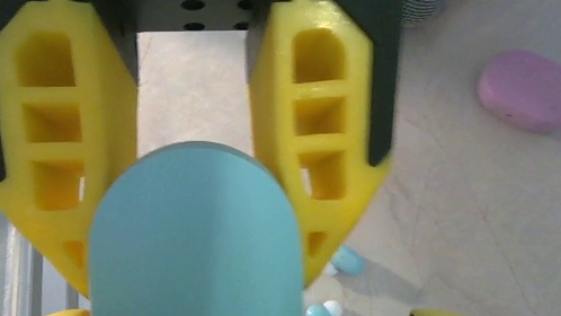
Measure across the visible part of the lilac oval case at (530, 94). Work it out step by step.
Real span ≈ 4.4 cm
Opposite edges: (515, 126), (548, 59)
Span in the image = √((548 − 515)² + (126 − 59)²) = 75 px
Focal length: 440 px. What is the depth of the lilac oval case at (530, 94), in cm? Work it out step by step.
Distance = focal length × real span ÷ span in the image = 440 × 4.4 ÷ 75 = 25.8 cm
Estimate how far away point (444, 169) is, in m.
0.292
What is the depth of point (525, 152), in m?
0.285
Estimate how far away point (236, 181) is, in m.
0.079
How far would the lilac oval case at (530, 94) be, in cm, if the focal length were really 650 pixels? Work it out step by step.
Distance = focal length × real span ÷ span in the image = 650 × 4.4 ÷ 75 = 38.1 cm
